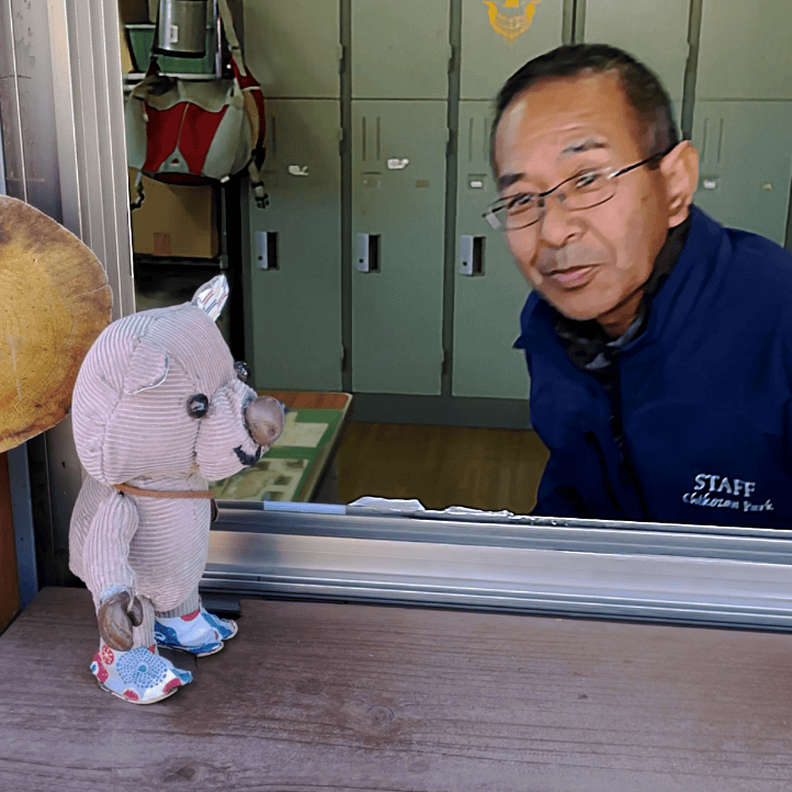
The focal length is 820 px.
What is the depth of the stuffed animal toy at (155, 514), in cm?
71.2
